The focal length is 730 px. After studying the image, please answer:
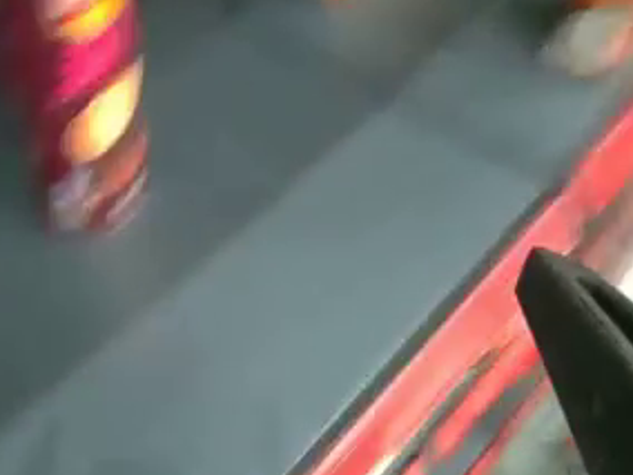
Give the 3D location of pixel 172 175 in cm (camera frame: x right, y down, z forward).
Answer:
(-8.7, -3.7, 43.5)

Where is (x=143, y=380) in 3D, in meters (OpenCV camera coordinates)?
(-0.087, 0.071, 0.353)

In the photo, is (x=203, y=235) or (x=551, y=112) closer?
(x=203, y=235)

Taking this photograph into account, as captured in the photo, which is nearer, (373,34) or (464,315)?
(464,315)

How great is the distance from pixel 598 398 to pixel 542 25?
1.740 ft

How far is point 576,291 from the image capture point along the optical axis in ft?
0.405

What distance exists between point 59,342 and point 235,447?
0.346 ft

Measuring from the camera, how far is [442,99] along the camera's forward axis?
523 mm

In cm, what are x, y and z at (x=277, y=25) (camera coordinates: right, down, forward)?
(-3.1, -14.7, 53.7)

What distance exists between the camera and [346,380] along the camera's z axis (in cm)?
37.6

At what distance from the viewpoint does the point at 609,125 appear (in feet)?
1.772

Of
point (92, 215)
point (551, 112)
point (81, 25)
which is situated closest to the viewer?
point (81, 25)

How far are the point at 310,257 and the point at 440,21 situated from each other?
24.8cm

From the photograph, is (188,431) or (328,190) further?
(328,190)

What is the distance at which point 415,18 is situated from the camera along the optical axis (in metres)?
0.572

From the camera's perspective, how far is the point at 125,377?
0.352m

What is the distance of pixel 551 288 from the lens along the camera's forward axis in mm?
128

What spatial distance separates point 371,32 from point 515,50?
4.12 inches

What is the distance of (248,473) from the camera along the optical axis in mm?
334

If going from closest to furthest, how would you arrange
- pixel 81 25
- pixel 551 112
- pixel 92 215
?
pixel 81 25
pixel 92 215
pixel 551 112

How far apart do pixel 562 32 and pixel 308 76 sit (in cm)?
20.4

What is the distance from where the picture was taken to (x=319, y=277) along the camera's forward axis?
1.349ft

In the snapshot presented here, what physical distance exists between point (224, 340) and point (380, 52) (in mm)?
260
